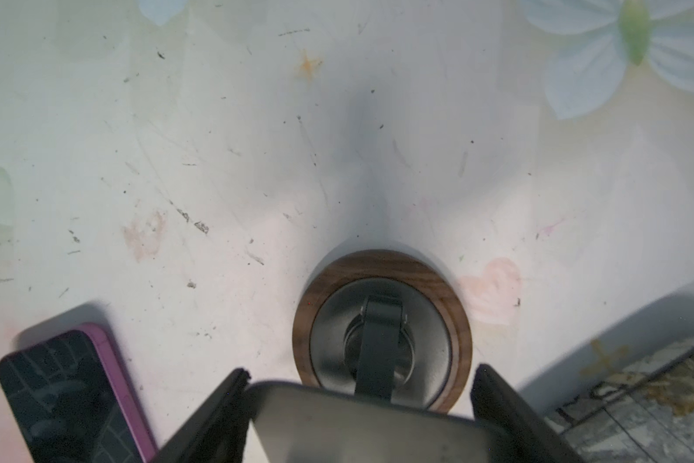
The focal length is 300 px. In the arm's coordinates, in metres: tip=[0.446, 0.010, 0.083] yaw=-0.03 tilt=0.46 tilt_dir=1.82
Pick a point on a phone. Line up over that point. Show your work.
Phone: pixel (62, 380)
Spot straight below the gripper: (366, 318)
Error right in the picture: about -0.178 m
Error up in the picture: about -0.041 m
Picture right, in the arm's axes = (cos(yaw), sin(yaw)) = (cos(-0.03), sin(-0.03)) = (1.000, -0.030)
Picture up, in the arm's axes = (-sin(yaw), cos(yaw)) = (0.030, 1.000)
Move = error right * picture right + error up * picture up = -0.178 * (1.000, -0.030) + (-0.041) * (0.030, 1.000) = (-0.179, -0.036) m
Target = tip + move = (0.446, 0.010) + (-0.179, -0.036) = (0.267, -0.026) m
Distance to move = sqrt((-0.179)^2 + (-0.036)^2) = 0.183 m
Already lined up (within 0.02 m)? 0.183 >= 0.02, so no
